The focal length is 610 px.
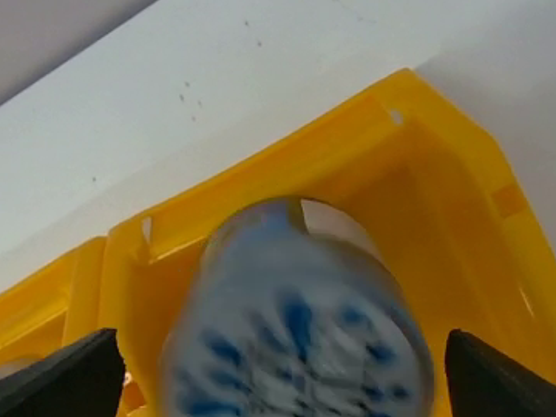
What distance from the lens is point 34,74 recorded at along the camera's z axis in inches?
10.27

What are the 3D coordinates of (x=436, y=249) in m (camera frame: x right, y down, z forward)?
(0.059, 0.015, 0.224)

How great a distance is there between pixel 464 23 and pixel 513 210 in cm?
11.1

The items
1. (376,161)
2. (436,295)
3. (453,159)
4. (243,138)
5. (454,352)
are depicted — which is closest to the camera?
(454,352)

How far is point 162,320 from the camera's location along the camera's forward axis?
7.34 inches

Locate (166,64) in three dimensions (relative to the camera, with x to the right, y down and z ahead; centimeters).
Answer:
(-4.5, -5.8, 25.4)

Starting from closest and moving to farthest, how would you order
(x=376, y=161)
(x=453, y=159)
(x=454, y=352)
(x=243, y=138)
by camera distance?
(x=454, y=352), (x=453, y=159), (x=376, y=161), (x=243, y=138)

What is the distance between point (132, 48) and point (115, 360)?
15.3 cm

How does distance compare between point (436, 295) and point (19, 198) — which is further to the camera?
point (19, 198)

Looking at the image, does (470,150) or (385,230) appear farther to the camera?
(385,230)

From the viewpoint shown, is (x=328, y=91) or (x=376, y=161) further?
(x=328, y=91)

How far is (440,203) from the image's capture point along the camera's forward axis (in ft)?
0.680

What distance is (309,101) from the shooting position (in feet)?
0.795

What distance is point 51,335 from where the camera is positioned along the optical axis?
8.01 inches

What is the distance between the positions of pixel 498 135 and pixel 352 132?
71 millimetres

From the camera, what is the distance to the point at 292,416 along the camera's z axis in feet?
0.421

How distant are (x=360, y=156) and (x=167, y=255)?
0.069m

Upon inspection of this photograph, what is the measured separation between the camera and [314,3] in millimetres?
246

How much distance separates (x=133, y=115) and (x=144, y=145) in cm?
1.4

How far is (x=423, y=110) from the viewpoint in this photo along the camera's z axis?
18.0 centimetres

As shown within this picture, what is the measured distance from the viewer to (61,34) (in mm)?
247

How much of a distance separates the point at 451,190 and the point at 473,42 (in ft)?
0.262

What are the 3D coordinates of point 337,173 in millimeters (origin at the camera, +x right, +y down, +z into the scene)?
(19, -11, 196)
